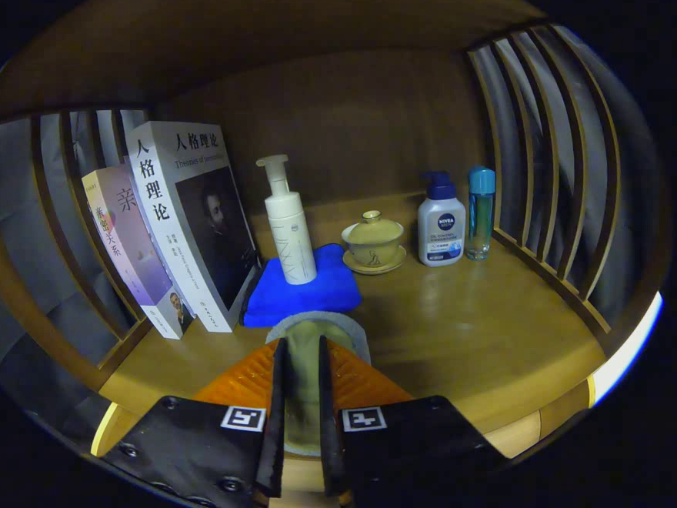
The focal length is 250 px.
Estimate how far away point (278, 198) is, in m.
0.278
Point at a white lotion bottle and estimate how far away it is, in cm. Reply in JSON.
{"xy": [283, 205], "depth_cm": 27.7}
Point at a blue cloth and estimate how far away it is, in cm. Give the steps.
Location: (280, 299)
Opposite edges: (252, 294), (352, 275)
Span in the image = sqrt((352 - 252)**2 + (294 - 275)**2) = 102 px
Actual span ~ 12.1 cm
Depth = focal length * actual span / span in the image = 250 * 12.1 / 102 = 29.7 cm
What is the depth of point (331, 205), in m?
0.379
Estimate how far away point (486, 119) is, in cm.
26.2
